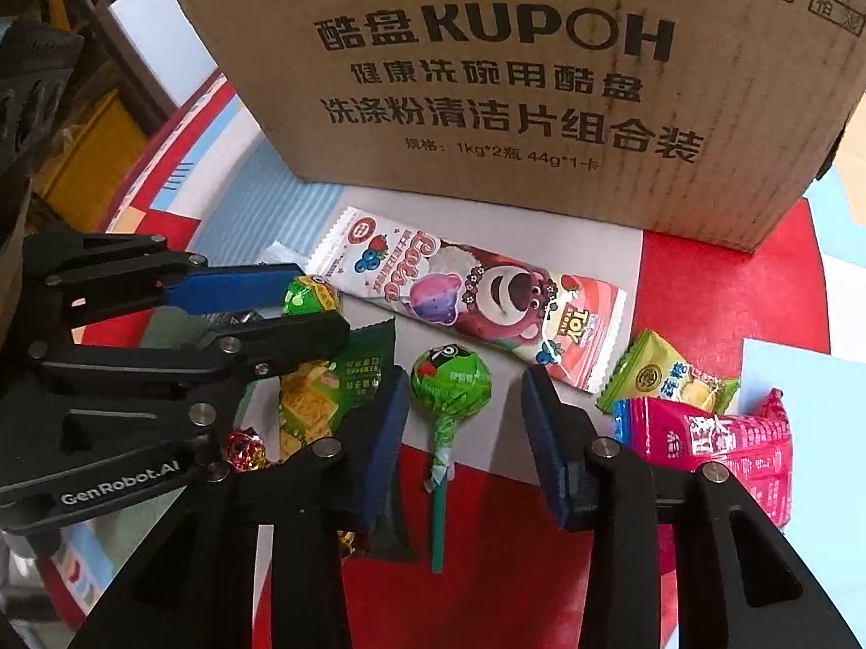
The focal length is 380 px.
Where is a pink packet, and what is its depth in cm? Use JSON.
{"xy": [546, 317], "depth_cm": 12.5}
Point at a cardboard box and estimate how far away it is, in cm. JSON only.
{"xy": [650, 37], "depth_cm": 7.0}
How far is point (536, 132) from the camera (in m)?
0.114
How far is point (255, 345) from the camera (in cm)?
10.1
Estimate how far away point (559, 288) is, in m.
0.129
